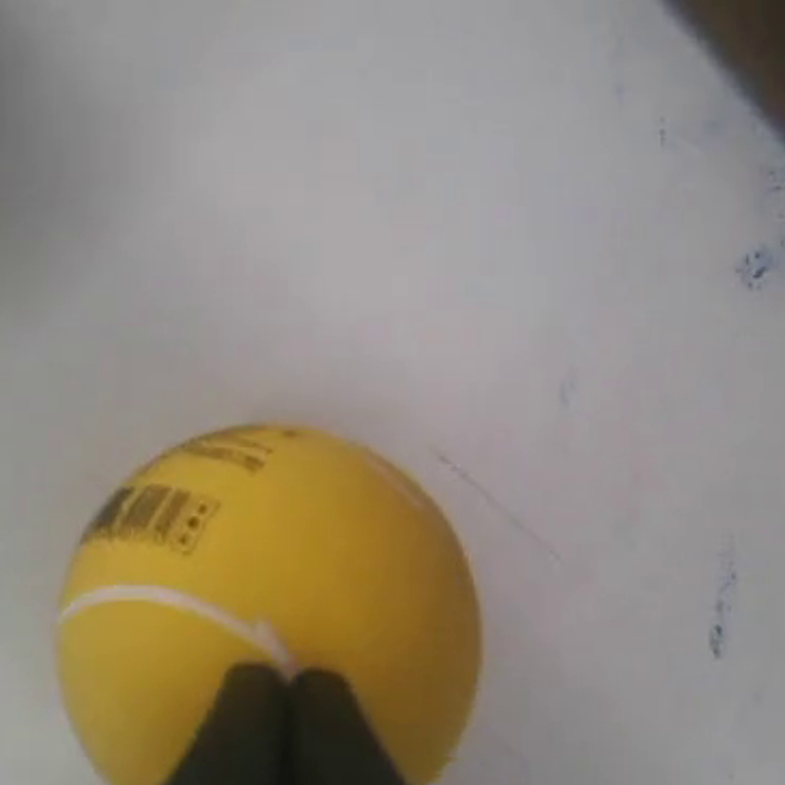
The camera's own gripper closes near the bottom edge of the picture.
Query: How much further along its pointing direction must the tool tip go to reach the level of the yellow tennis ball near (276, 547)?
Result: approx. 1.6 cm
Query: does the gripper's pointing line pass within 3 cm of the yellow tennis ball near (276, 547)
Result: yes
